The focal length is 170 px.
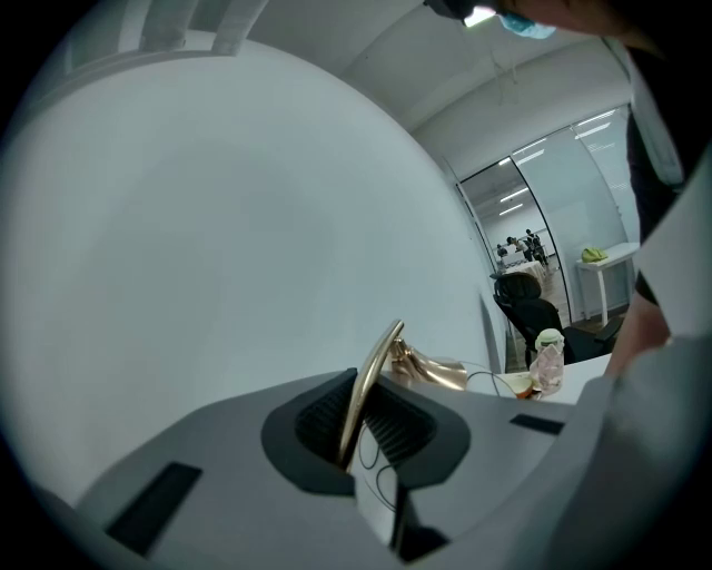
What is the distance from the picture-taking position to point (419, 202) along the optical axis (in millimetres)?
603

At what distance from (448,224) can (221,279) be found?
1.006m

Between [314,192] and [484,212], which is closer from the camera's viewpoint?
[314,192]

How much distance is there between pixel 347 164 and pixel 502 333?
1953 mm

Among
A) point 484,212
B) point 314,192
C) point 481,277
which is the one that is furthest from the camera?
point 484,212

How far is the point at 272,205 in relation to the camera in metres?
0.189

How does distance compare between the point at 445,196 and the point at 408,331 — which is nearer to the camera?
the point at 408,331

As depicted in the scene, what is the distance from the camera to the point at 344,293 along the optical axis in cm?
22.8

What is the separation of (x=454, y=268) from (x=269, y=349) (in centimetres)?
69.9

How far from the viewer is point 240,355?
12.5cm

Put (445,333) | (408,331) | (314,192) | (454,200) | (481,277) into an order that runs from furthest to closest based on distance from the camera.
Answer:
(454,200) > (481,277) > (445,333) > (408,331) > (314,192)

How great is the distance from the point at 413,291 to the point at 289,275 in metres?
0.264

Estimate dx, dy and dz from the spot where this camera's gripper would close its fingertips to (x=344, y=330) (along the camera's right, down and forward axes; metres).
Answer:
(-0.024, 0.004, 0.099)

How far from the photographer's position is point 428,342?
13.42 inches

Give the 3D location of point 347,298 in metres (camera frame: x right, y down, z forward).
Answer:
(-0.013, 0.019, 0.228)

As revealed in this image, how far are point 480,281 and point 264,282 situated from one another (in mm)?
1285

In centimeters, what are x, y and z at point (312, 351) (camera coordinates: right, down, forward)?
(-4.9, 7.2, 17.2)

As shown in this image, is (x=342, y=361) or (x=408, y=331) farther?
(x=408, y=331)

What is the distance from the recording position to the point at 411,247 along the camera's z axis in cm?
41.0

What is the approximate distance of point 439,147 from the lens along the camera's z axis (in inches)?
78.14

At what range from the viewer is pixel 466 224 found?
56.41 inches

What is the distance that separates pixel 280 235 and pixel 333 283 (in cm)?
8.9

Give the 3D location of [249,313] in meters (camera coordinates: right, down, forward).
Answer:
(-0.101, 0.027, 0.142)

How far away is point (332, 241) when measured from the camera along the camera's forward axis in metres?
0.241

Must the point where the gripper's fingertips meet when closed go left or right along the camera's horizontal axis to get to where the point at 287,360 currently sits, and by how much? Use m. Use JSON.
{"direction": "left", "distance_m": 0.077}

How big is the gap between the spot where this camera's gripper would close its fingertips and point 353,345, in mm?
104

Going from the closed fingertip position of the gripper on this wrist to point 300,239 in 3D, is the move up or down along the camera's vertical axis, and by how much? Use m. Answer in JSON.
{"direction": "up", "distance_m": 0.111}
